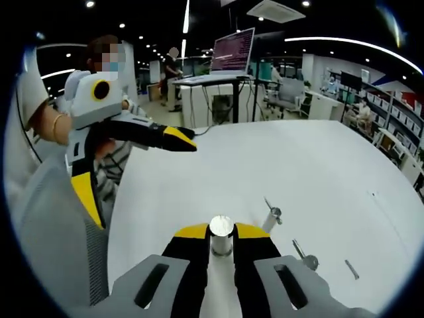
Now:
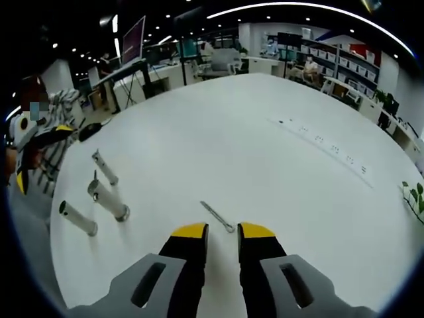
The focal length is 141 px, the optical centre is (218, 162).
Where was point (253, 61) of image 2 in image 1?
[316, 98]
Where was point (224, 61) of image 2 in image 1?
[290, 92]
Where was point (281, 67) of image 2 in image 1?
[340, 109]
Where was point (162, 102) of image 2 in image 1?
[269, 134]
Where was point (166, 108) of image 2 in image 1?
[280, 147]
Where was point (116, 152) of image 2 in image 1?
[241, 188]
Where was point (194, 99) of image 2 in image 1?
[303, 144]
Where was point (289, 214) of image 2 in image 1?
out of view
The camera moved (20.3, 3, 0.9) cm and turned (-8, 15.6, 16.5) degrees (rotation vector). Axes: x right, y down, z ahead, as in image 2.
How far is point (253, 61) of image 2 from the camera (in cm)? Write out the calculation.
In image 1: (316, 98)
Lens distortion: too large to triangulate
Estimated depth ≈ 265.8 cm
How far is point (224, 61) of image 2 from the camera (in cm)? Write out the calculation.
In image 1: (290, 92)
Lens distortion: too large to triangulate
Estimated depth ≈ 218.1 cm
